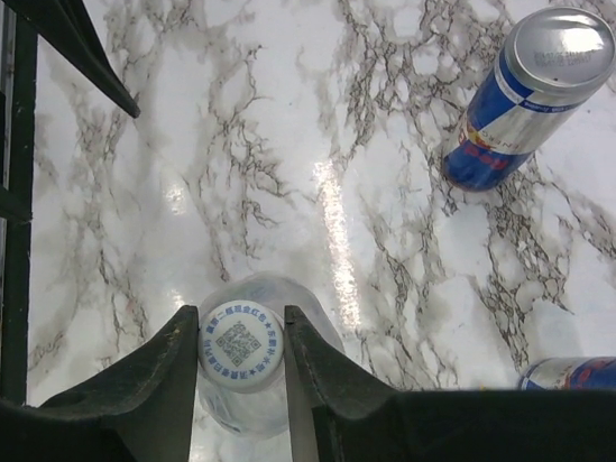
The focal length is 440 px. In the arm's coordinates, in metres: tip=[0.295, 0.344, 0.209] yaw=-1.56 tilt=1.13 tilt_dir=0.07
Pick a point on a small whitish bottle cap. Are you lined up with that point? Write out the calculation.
Small whitish bottle cap: pixel (240, 334)
Where the gripper would land if lowered straight down: (241, 317)
Gap right in the picture ≈ 0.000 m
Gap up in the picture ≈ -0.006 m
Picture right, in the arm's axes = (cos(yaw), sin(yaw)) = (cos(-1.56), sin(-1.56)) = (0.011, -1.000)
Picture up, in the arm's axes = (-sin(yaw), cos(yaw)) = (1.000, 0.011)
Move = gap right × picture right + gap up × picture up = 0.000 × (0.011, -1.000) + (-0.006) × (1.000, 0.011) = (-0.006, 0.000) m
Target = tip + move = (0.295, 0.344) + (-0.006, 0.000) = (0.289, 0.344) m
Distance to move = √((-0.006)² + 0.000²) = 0.006 m
Lined up (within 0.02 m)? 0.006 < 0.02, so yes
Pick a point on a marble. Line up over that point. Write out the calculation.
Marble: pixel (300, 108)
Where the gripper would land if lowered straight down: (241, 317)
Gap right in the picture ≈ 0.021 m
Gap up in the picture ≈ 0.203 m
Picture right, in the arm's axes = (cos(yaw), sin(yaw)) = (cos(-1.56), sin(-1.56)) = (0.011, -1.000)
Picture up, in the arm's axes = (-sin(yaw), cos(yaw)) = (1.000, 0.011)
Move = gap right × picture right + gap up × picture up = 0.021 × (0.011, -1.000) + 0.203 × (1.000, 0.011) = (0.203, -0.019) m
Target = tip + move = (0.295, 0.344) + (0.203, -0.019) = (0.498, 0.325) m
Distance to move = √(0.203² + (-0.019)²) = 0.204 m
Lined up to begin with (within 0.02 m)? 0.204 ≥ 0.02, so no
